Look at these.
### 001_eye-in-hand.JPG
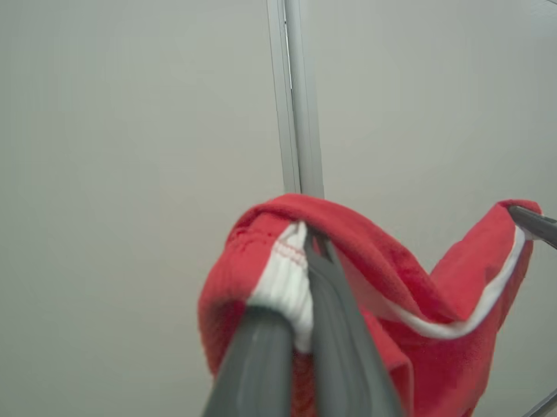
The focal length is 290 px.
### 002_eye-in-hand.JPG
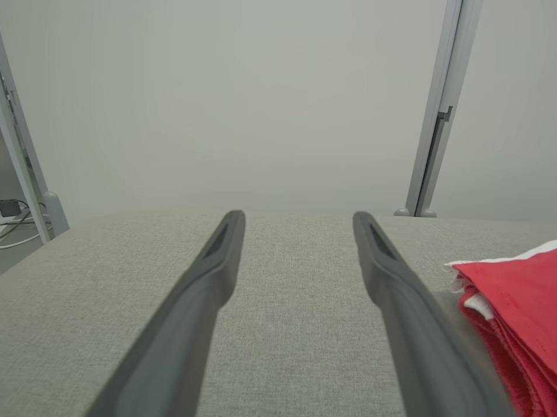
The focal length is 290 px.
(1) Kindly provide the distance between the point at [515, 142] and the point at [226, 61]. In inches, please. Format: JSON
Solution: {"result_in": 27.5}
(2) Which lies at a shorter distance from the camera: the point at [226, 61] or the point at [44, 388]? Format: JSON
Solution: {"result": "point at [44, 388]"}
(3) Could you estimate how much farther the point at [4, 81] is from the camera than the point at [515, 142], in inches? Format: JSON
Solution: {"result_in": 4.9}
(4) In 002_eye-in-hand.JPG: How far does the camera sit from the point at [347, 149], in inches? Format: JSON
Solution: {"result_in": 26.7}
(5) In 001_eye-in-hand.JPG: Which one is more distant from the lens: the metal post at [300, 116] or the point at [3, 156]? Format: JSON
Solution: {"result": "metal post at [300, 116]"}
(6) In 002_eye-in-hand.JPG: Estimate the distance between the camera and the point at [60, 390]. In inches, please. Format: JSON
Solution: {"result_in": 8.3}
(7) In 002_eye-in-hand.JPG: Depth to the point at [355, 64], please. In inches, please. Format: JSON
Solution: {"result_in": 23.3}
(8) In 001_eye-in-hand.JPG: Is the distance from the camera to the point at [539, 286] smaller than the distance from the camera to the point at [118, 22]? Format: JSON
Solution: {"result": false}
